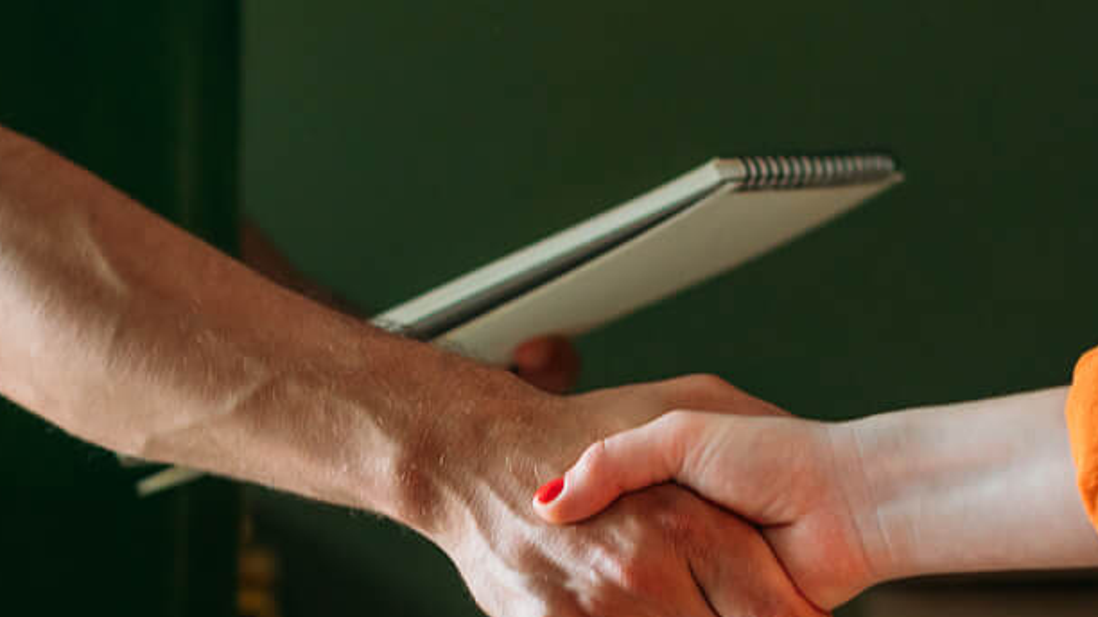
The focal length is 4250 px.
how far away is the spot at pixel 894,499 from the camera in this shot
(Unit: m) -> roughly 1.57 metres
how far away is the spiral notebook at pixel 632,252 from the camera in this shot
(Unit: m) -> roughly 1.57 metres
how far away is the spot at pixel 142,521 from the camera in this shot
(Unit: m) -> roughly 1.76 metres
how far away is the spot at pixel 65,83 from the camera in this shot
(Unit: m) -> roughly 1.73 metres
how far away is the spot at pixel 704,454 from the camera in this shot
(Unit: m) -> roughly 1.62 metres
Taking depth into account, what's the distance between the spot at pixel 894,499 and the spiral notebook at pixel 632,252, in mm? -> roughly 134 millimetres
